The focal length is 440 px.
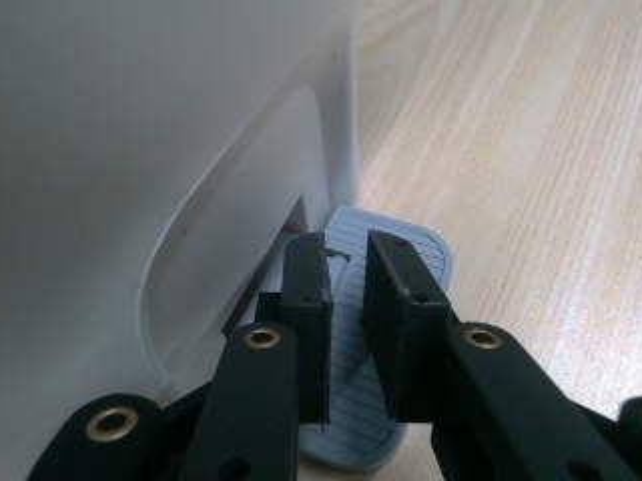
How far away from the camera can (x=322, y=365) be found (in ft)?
0.241

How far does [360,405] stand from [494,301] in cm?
5.3

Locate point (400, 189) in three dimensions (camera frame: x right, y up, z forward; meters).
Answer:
(0.027, 0.018, 0.152)

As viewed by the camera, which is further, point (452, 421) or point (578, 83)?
point (578, 83)

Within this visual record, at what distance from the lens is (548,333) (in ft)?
0.378

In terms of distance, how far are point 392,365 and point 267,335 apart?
2.3cm

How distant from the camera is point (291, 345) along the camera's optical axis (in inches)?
2.57

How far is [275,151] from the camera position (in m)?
0.082

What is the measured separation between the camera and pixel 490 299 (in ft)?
0.403

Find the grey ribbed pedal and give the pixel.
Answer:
(374, 221)

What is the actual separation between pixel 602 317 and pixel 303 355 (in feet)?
0.287

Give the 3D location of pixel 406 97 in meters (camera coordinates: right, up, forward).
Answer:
(0.035, 0.060, 0.182)

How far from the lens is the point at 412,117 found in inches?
6.87

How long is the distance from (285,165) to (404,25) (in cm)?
16.7

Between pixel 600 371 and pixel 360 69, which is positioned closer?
pixel 600 371

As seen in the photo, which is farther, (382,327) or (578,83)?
(578,83)

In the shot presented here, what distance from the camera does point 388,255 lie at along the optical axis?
87 mm

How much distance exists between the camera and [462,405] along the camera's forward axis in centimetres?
6.1
